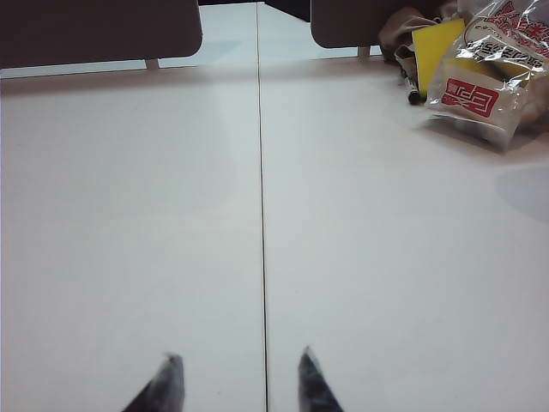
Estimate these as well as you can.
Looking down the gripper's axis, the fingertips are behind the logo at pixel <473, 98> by 0.362 metres.
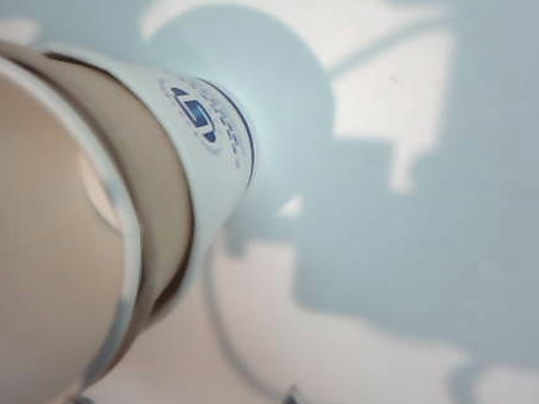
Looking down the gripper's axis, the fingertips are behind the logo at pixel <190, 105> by 0.069 metres.
